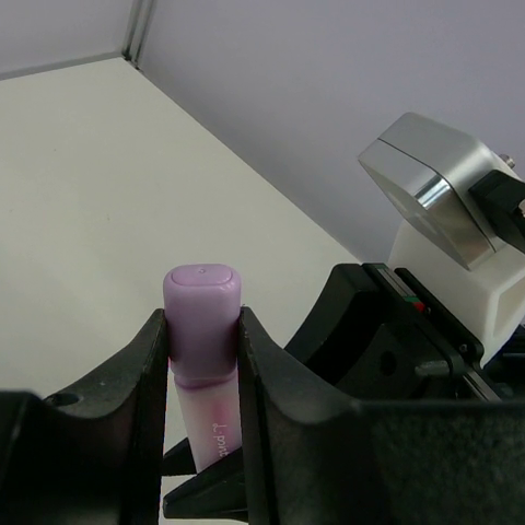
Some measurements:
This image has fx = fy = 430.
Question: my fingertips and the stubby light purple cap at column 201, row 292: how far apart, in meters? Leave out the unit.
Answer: 0.025

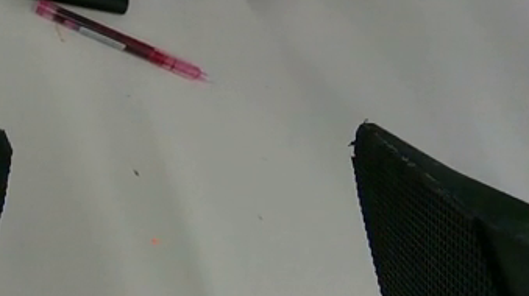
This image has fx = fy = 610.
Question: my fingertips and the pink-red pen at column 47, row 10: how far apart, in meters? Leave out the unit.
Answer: 0.242

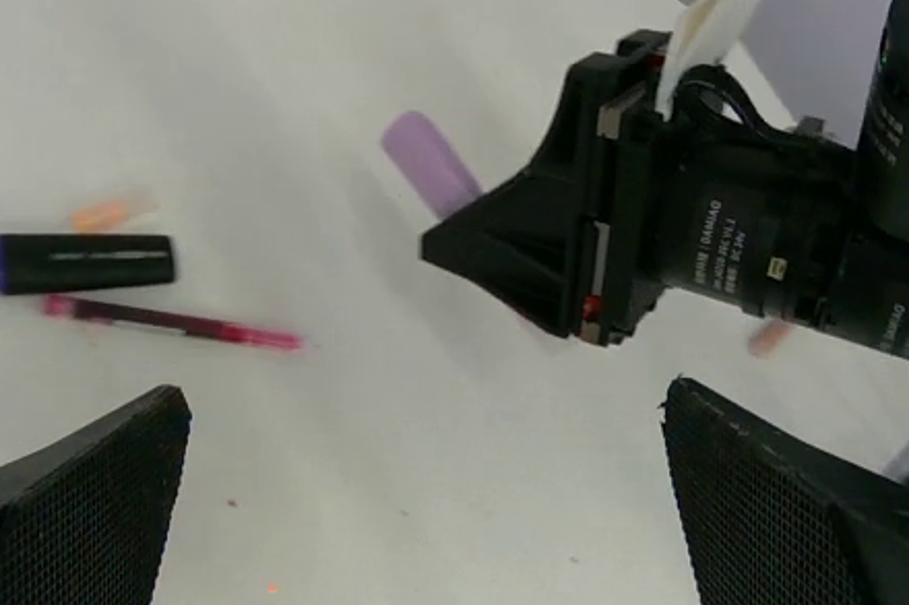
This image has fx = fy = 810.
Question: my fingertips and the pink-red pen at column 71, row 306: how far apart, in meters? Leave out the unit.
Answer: 0.254

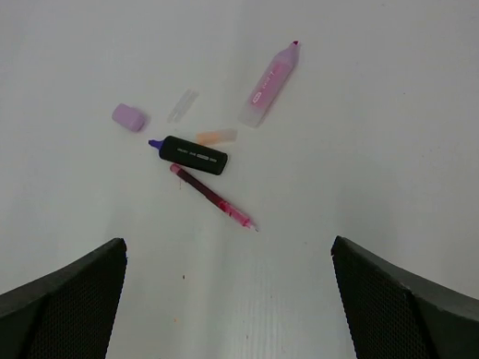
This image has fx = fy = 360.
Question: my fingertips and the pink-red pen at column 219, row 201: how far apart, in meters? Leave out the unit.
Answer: 0.199

